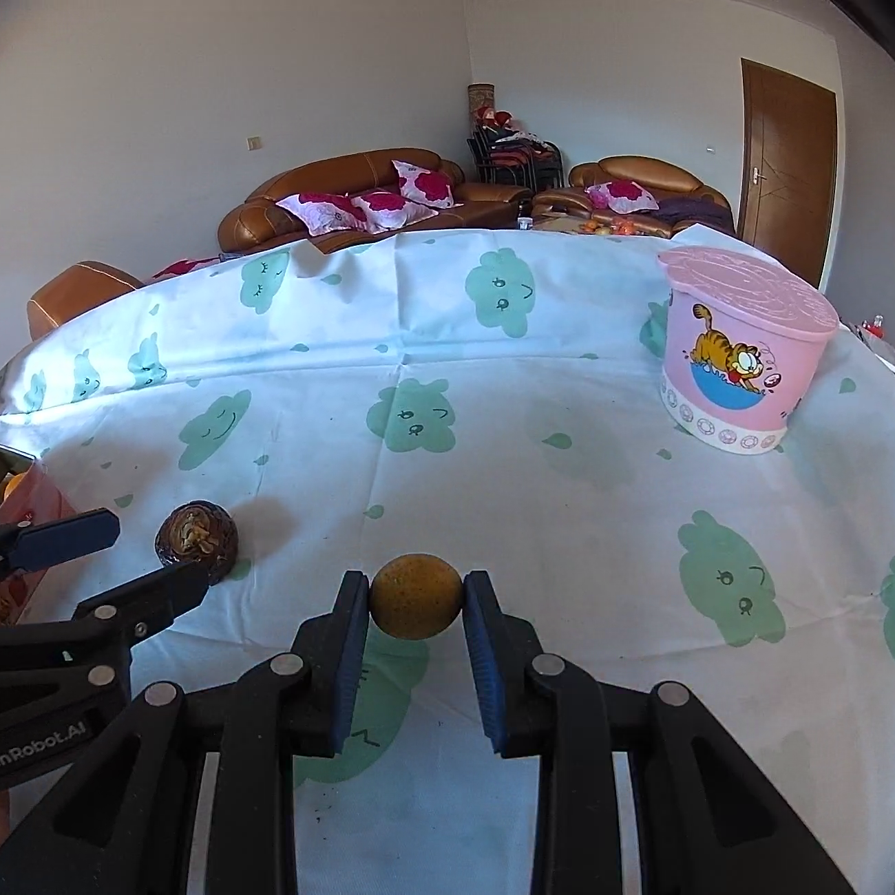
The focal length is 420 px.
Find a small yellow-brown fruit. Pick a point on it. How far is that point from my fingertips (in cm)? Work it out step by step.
Where the fingertips would meet: pixel (415, 590), depth ≈ 12.9 cm
Small yellow-brown fruit: pixel (416, 595), depth ≈ 11.1 cm
Forward = object depth - fingertip depth = 11.1 - 12.9 = -1.8 cm
Right of the fingertips ≈ 0.0 cm
Down from the fingertips ≈ -0.4 cm
Straight-line distance = sqrt(forward^2 + right^2 + down^2) = sqrt((-1.8)^2 + 0.0^2 + (-0.4)^2) = 1.8 cm
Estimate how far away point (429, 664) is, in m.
0.127
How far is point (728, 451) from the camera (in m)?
0.176
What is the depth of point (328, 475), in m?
0.194
